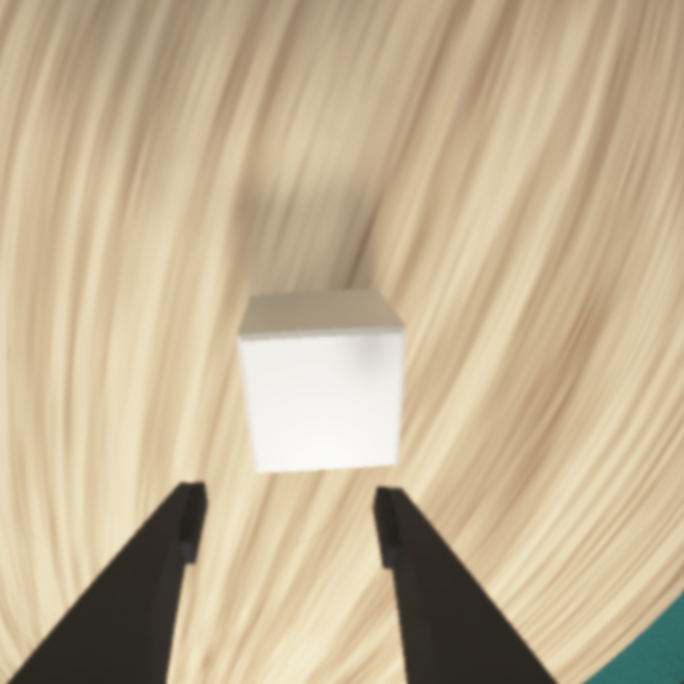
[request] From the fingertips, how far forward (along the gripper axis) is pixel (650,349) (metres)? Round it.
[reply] 0.07 m.
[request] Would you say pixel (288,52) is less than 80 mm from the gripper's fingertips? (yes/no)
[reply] No.
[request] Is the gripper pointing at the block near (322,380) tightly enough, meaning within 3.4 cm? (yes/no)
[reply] Yes.
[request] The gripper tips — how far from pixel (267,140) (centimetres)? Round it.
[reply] 10 cm.
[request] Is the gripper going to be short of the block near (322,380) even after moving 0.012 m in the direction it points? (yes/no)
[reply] Yes.
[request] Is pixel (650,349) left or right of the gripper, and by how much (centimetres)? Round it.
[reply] Right by 15 cm.
